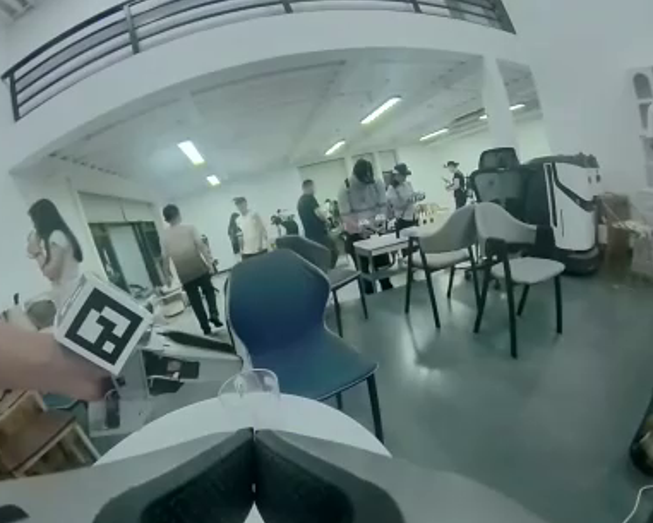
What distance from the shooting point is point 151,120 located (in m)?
2.769

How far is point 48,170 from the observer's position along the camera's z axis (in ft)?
7.038

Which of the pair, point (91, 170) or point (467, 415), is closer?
point (467, 415)

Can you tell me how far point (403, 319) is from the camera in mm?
2292

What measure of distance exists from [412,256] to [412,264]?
7.3cm

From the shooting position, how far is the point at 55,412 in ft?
2.527

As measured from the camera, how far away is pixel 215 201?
5.861m

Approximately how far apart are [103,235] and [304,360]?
15.082 feet

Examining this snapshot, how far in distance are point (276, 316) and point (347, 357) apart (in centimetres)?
36.7

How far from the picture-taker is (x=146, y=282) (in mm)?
4816

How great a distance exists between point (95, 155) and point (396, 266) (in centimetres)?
454.6

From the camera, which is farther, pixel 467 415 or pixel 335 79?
pixel 335 79

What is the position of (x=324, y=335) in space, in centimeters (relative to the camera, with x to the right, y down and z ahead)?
(0.0, 35.0, 122.4)

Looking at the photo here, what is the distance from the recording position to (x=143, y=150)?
3.396 m

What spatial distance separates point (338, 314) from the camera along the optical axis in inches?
87.04

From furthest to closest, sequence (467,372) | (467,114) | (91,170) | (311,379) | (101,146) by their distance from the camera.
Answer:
1. (467,114)
2. (91,170)
3. (101,146)
4. (467,372)
5. (311,379)

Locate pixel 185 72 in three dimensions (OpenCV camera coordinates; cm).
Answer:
(-119.7, -186.1, 198.8)
